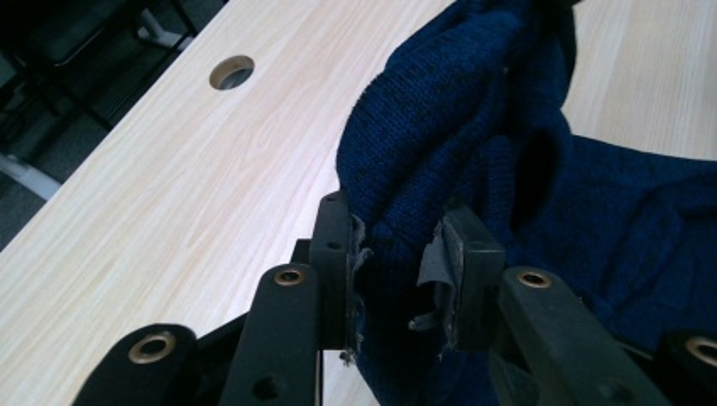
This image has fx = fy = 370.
Is the surface at (589, 114) or the surface at (405, 127) the nearer one? The surface at (405, 127)
What's the camera's distance to the surface at (511, 95)? A rough figure will do. Spell it out. Thirteen centimetres
Estimate, in the real 3D scene, the distance from the surface at (49, 92) to the surface at (306, 115). A rough figure will do. Spell it out. One hundred seventy-five centimetres
Give me the depth of the surface at (49, 92). A rough figure will do. Spell it out. One hundred fifty-one centimetres
distance camera the surface at (306, 115)
A rough figure will do. Spell it out. Thirty-two centimetres
The surface at (574, 230) and the surface at (171, 97): which one is nearer to the camera? The surface at (574, 230)
